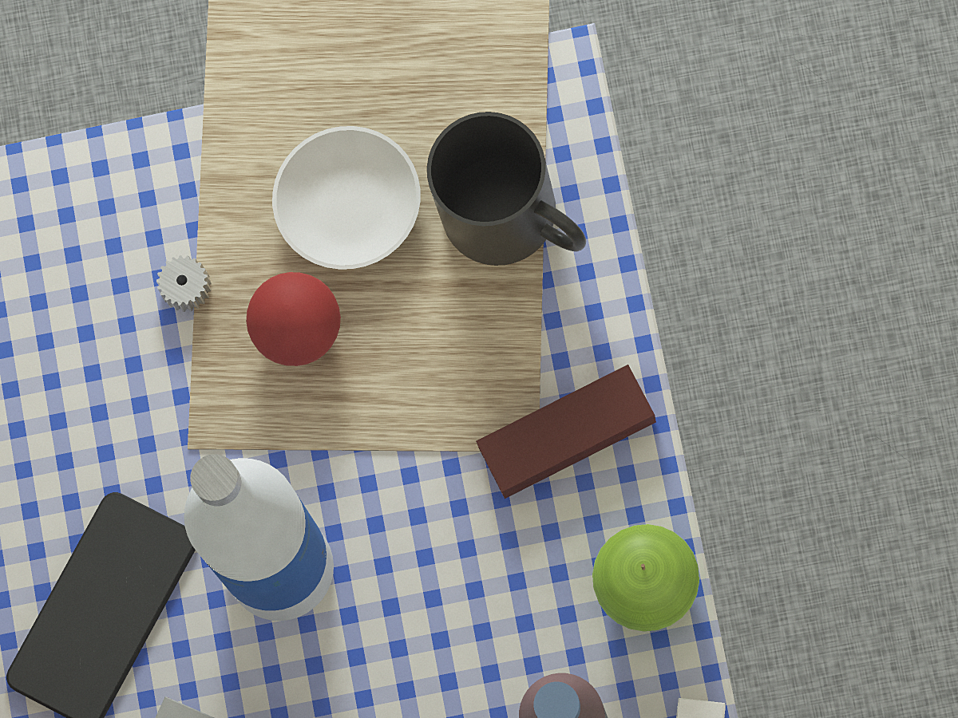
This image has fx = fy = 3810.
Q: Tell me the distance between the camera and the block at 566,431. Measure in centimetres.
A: 267 cm
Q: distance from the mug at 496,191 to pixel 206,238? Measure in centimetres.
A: 21 cm
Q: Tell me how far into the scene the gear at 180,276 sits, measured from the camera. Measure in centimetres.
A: 273 cm
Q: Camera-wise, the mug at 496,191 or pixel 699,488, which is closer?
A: the mug at 496,191
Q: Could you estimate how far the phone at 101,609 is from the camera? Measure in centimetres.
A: 269 cm
